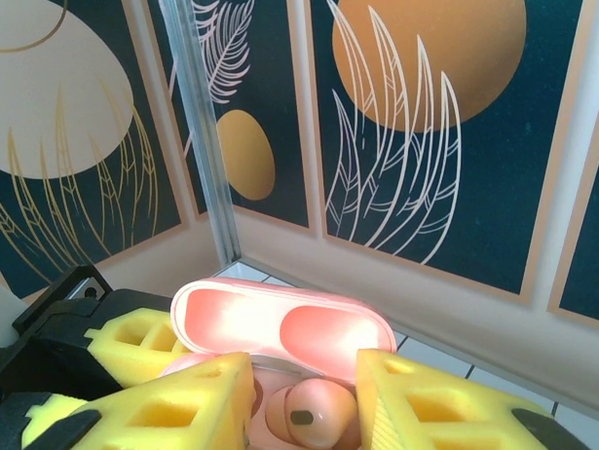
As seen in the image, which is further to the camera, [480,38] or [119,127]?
[119,127]

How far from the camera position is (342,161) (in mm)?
588

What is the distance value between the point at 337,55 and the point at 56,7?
0.411 meters

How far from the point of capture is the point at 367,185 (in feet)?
1.892

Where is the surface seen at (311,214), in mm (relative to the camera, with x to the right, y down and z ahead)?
(21, -18, 685)

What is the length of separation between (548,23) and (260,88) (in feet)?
1.341

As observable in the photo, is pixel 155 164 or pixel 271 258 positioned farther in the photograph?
pixel 271 258

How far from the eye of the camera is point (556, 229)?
16.85 inches

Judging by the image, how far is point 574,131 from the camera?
15.02 inches

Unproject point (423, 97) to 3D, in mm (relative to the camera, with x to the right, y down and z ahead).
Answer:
(150, -154, 467)

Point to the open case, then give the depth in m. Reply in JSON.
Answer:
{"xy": [280, 328], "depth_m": 0.099}

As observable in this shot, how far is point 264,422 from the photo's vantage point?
0.285 ft

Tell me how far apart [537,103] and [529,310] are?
0.836 feet

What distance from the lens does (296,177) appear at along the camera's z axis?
0.670 metres

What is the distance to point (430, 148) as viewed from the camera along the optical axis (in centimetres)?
48.8

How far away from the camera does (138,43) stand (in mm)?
645

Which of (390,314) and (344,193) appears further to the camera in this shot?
(390,314)

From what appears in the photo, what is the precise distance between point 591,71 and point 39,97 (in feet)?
2.241
